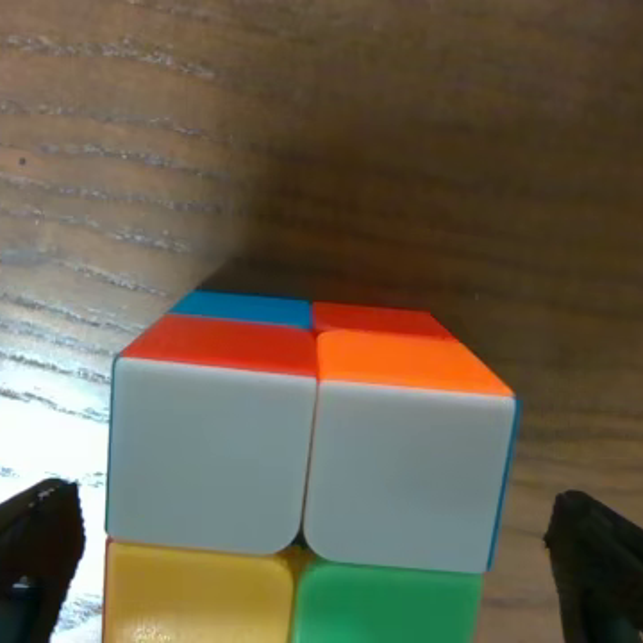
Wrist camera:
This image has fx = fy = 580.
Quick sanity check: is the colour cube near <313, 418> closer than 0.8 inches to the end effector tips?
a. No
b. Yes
a
